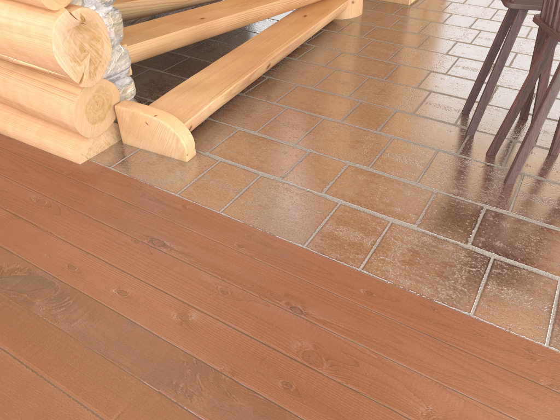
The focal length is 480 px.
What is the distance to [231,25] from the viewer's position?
389cm

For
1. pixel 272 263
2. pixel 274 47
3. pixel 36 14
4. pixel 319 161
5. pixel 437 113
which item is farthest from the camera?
pixel 274 47

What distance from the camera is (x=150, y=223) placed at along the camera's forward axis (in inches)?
99.9

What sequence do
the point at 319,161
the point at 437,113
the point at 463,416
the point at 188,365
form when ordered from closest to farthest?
the point at 463,416
the point at 188,365
the point at 319,161
the point at 437,113

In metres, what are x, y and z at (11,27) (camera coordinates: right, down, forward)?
(-1.43, -0.97, 2.58)

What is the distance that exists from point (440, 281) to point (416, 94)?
77.5 inches

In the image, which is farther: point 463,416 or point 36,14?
point 36,14

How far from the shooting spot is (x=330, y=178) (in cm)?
286

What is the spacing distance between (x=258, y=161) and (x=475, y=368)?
170 centimetres

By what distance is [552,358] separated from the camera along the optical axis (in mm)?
1915

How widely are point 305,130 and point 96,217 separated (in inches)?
58.0

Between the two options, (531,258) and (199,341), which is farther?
(531,258)

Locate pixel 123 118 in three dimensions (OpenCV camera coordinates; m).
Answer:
(-0.97, -0.57, 3.02)

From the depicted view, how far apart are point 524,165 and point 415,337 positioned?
1582 millimetres

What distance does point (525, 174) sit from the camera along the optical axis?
2.91m

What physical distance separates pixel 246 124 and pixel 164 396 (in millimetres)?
2042

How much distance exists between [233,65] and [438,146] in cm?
162

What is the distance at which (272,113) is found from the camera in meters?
3.49

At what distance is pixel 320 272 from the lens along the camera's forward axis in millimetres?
2270

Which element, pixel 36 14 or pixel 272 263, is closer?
pixel 272 263

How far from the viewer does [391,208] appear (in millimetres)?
2644

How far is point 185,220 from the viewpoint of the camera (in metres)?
2.56

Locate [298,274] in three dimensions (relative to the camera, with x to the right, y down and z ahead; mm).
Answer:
(88, 300, 2262)
